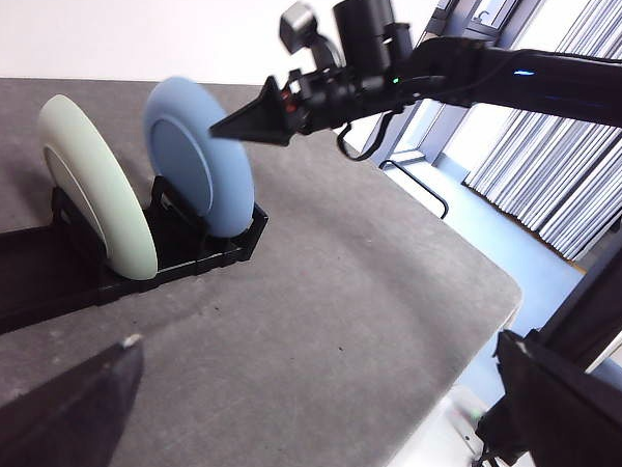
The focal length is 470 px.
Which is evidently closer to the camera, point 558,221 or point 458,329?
point 458,329

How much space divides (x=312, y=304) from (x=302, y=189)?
29.5 centimetres

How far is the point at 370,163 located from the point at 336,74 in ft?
2.173

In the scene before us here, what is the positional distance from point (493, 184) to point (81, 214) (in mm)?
3477

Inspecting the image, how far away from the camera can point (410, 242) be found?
898 millimetres

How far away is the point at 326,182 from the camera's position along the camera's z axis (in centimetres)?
94.4

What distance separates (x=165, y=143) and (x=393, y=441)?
0.426 metres

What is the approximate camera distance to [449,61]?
17.22 inches

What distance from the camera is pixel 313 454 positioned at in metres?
0.474

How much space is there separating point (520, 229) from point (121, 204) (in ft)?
11.527

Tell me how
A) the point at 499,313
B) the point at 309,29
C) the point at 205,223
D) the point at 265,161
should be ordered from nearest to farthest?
1. the point at 309,29
2. the point at 205,223
3. the point at 499,313
4. the point at 265,161

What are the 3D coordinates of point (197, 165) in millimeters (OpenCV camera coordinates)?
(-121, -73, 507)

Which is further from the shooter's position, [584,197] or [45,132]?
[584,197]

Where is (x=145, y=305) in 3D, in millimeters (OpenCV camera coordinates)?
(-184, 80, 531)

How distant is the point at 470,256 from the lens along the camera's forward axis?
3.141ft

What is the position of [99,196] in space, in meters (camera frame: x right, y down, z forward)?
(-0.178, -0.031, 0.402)

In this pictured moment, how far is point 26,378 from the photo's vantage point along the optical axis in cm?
41.9

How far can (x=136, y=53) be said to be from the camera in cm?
88.9

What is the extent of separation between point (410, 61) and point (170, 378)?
1.277 feet

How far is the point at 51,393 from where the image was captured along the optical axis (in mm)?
93

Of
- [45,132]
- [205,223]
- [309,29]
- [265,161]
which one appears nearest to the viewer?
[45,132]

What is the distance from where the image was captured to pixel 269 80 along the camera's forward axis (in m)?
0.456

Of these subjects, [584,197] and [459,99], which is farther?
[584,197]
